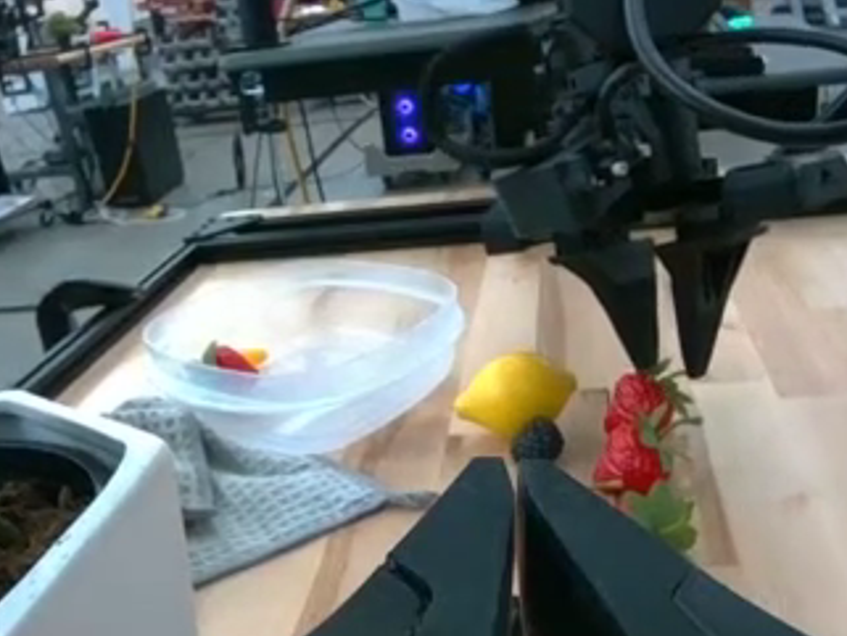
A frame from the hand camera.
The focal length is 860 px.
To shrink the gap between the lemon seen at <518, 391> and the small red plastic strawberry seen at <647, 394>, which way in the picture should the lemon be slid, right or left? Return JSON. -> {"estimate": "right"}
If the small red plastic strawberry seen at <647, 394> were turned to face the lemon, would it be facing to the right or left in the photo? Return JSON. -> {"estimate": "left"}
